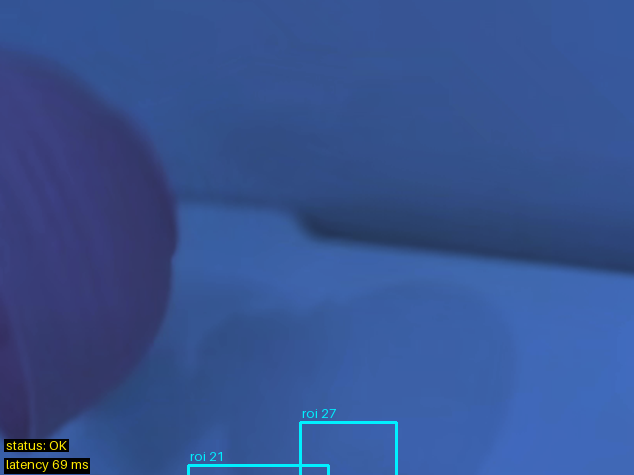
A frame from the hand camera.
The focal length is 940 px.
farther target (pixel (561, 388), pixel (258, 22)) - Pixel (258, 22).
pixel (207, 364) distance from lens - 52.5cm.
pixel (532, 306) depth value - 44.4cm.
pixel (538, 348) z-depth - 42.3cm.
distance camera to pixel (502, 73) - 42.1cm.
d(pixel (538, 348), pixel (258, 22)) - 21.4cm.
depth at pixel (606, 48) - 38.2cm.
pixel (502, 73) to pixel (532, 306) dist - 11.1cm.
